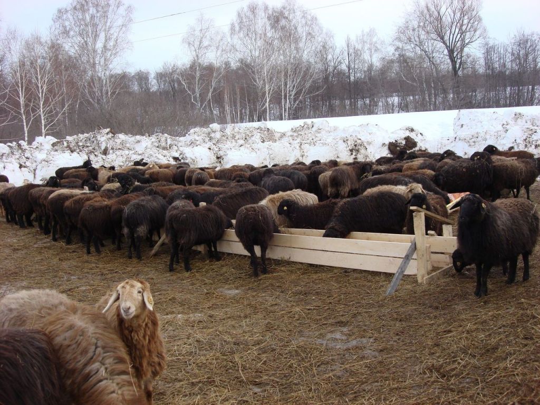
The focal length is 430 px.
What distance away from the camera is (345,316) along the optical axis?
18.0 feet

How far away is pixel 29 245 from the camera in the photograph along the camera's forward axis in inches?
437

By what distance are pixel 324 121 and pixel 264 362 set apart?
26.2 metres

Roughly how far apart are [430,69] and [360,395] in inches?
1666

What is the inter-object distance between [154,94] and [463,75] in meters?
32.0

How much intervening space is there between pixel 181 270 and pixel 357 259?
345 centimetres

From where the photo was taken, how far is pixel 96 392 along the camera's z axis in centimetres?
302

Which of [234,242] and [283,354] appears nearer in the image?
[283,354]

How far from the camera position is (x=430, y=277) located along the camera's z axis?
20.5 ft

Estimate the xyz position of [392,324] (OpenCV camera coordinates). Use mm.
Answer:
(1433, 1427, 5070)

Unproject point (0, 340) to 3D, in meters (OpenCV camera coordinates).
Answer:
(-1.75, 0.90, 2.83)

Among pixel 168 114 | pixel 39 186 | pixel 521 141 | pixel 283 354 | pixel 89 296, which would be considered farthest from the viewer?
pixel 168 114

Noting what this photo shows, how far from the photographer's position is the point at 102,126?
3525 centimetres

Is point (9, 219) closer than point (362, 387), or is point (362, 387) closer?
point (362, 387)

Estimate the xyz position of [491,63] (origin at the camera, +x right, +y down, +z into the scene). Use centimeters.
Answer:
(1988, -1254, 3900)

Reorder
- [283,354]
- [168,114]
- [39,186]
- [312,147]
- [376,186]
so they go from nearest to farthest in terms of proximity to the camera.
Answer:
[283,354] < [376,186] < [39,186] < [312,147] < [168,114]

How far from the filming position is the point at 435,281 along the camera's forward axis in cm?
620

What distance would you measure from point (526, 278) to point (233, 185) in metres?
8.44

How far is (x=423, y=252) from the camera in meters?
6.25

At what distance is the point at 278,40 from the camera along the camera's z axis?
139ft

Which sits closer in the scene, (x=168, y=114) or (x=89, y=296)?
(x=89, y=296)

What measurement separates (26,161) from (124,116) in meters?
11.9

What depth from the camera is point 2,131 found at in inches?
1499
